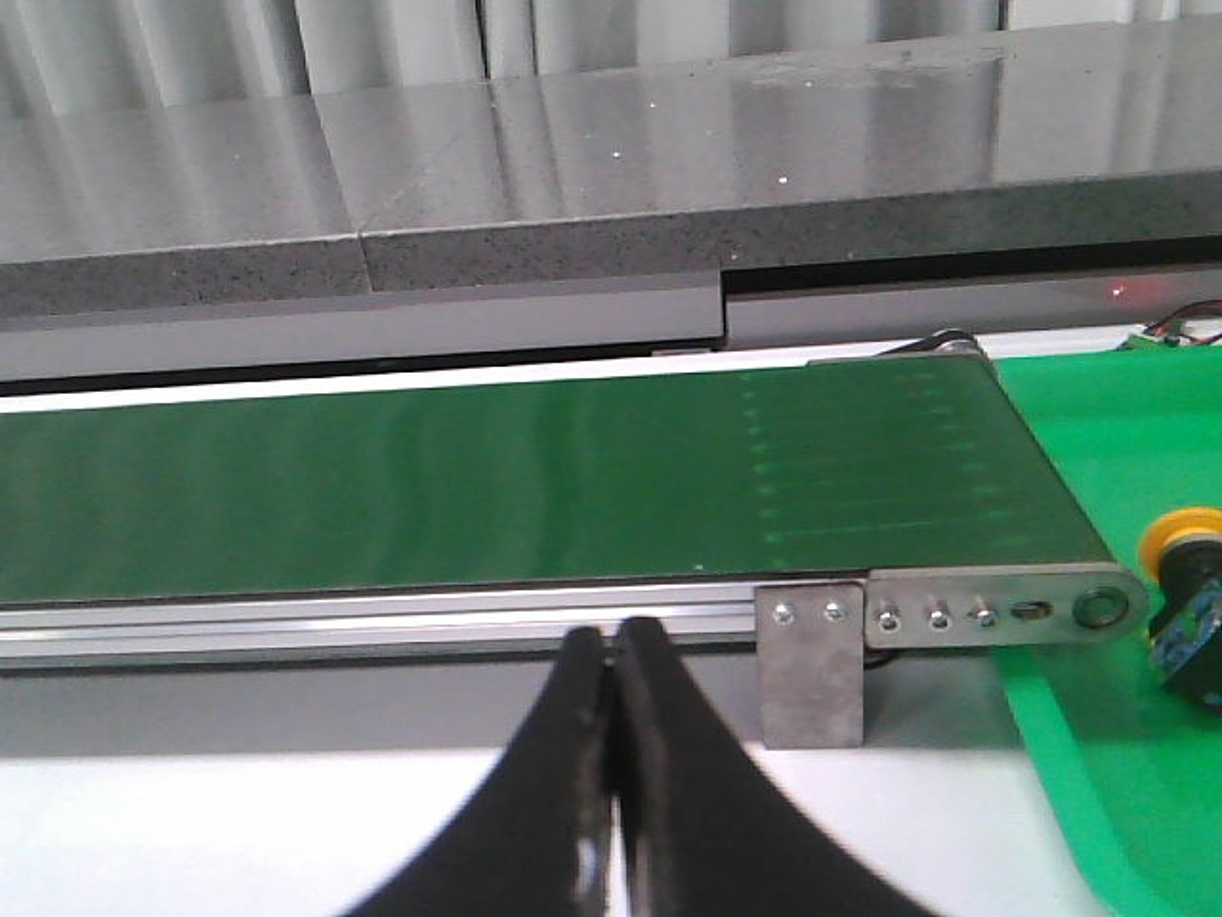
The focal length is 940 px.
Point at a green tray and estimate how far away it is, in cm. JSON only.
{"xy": [1127, 421], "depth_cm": 48.0}
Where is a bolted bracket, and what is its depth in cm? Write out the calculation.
Location: (808, 621)
Edges: (758, 664), (862, 664)
Size in pixels = 862 - 758 = 104 px
Real size ≈ 3.3 cm
Depth = focal length · real size / size in pixels = 940 · 3.3 / 104 = 29.8 cm
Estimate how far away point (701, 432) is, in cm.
38.0
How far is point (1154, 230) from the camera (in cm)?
54.6
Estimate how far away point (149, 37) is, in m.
1.171
